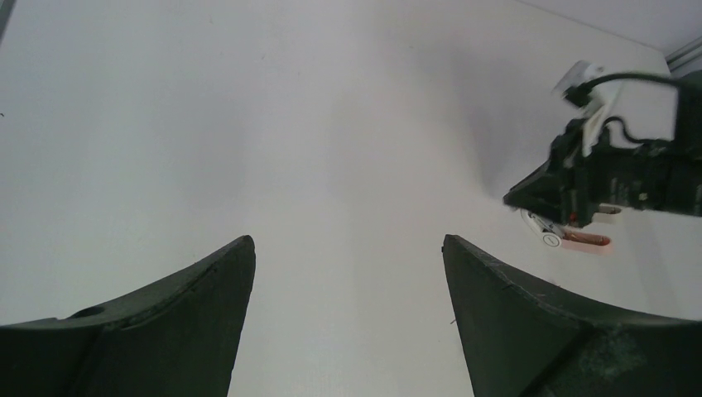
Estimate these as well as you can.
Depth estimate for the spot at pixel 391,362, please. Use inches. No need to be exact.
15 in.

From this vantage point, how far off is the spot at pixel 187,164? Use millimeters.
359 mm.

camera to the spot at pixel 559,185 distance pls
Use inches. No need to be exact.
15 in.

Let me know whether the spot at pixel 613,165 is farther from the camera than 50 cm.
No.

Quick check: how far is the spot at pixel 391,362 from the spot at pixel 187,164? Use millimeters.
291 mm.

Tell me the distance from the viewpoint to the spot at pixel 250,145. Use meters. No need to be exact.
0.39 m.

